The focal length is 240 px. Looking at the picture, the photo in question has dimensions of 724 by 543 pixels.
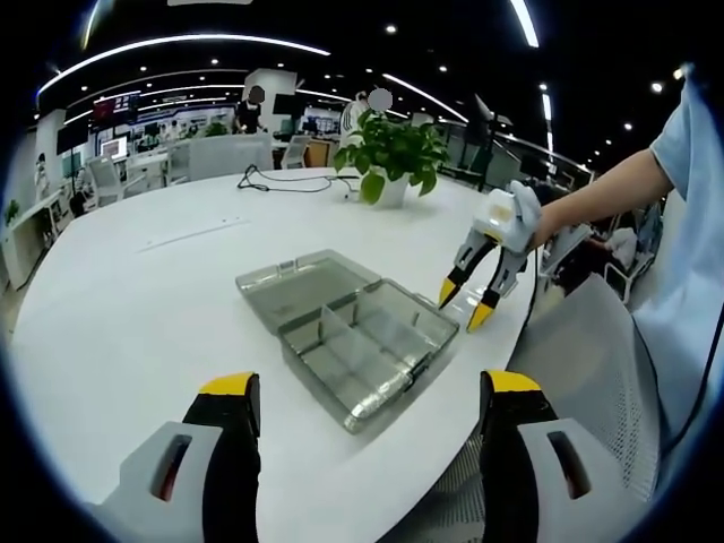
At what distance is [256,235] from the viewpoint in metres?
0.451

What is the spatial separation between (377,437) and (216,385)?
0.156m

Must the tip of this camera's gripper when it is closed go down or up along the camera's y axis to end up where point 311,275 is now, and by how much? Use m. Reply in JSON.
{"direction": "up", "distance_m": 0.051}

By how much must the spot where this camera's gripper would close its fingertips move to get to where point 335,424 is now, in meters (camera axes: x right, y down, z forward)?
(-0.033, 0.080, 0.064)

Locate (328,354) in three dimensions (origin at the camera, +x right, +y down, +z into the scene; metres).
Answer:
(-0.043, 0.093, 0.247)

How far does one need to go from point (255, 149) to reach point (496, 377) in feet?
4.338

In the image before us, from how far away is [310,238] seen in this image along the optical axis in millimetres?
478

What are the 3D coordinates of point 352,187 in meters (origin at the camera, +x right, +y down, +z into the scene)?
(-0.063, -0.329, 0.911)

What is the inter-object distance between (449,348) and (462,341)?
0.028 m

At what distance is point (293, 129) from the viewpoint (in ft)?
10.736

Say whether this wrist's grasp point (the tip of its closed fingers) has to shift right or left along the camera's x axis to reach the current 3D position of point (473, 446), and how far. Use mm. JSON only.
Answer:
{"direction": "right", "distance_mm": 100}

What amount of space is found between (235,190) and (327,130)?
16.185 feet

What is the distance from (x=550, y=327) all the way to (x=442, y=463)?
25.6cm

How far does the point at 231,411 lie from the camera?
6.7 centimetres

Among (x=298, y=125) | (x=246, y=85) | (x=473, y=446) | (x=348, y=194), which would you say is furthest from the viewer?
(x=246, y=85)

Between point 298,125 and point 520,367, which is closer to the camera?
point 520,367

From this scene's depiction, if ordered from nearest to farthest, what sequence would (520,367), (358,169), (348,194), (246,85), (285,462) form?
(285,462), (520,367), (358,169), (348,194), (246,85)

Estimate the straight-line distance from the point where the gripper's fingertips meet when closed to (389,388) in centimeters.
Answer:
7.3

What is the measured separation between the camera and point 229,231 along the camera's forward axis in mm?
449

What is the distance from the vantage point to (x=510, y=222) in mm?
225

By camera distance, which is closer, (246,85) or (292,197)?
(292,197)

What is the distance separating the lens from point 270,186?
2.609ft

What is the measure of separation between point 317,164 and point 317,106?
181.8 cm

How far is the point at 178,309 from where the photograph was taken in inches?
9.57

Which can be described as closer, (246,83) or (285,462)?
(285,462)

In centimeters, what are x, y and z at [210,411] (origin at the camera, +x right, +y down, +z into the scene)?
(-5.9, 5.3, 6.3)

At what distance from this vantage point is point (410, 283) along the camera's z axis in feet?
1.307
